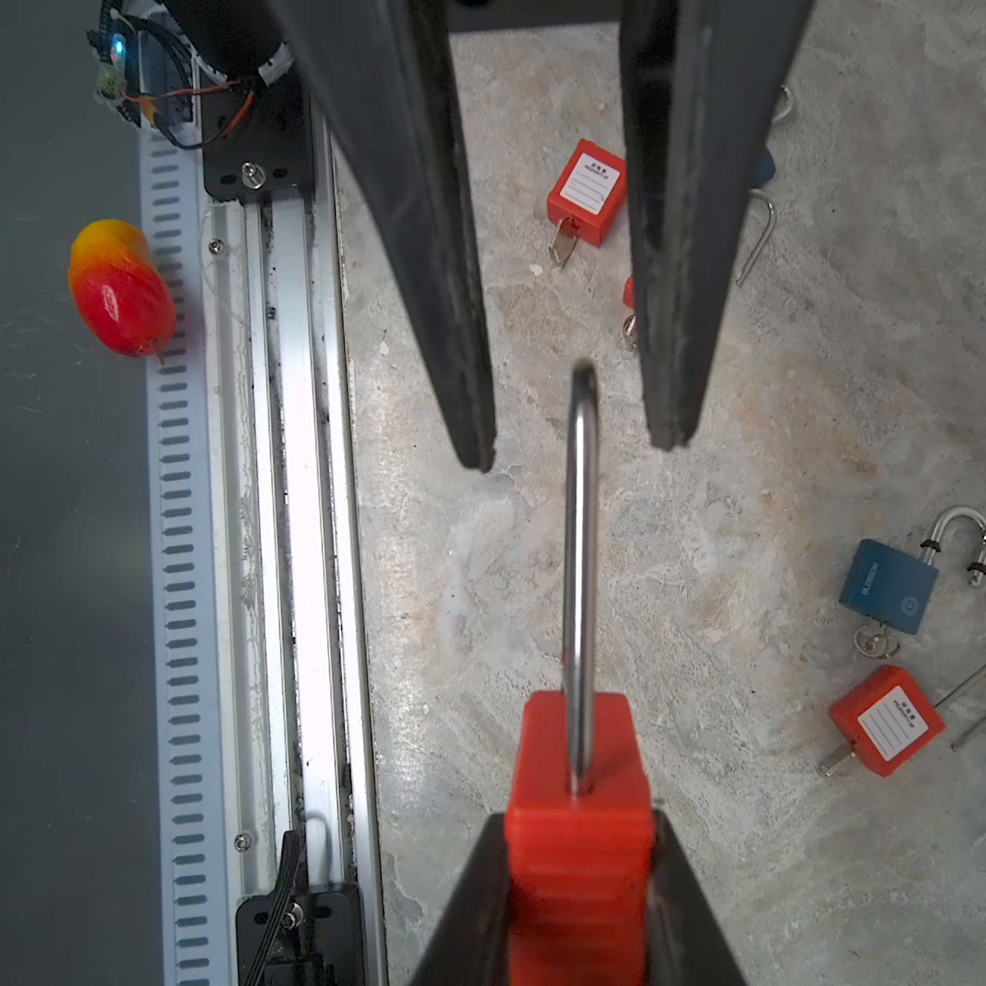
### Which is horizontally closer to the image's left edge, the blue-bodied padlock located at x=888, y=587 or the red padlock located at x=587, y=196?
the red padlock

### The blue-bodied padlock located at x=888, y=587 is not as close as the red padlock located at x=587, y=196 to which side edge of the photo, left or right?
left

